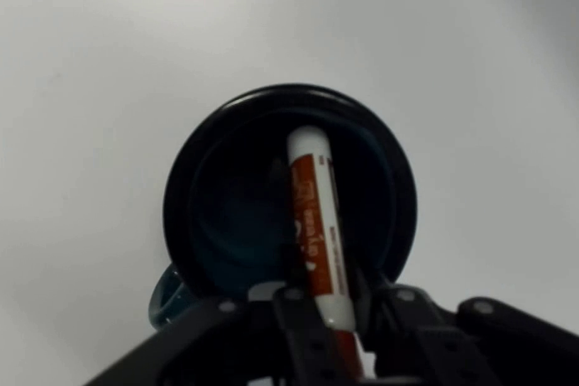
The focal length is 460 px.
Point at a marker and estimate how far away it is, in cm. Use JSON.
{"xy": [319, 237], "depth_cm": 16.1}
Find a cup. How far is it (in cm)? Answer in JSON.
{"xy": [241, 209], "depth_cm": 24.7}
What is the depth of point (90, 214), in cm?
26.4
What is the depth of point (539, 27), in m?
0.268
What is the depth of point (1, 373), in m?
0.278
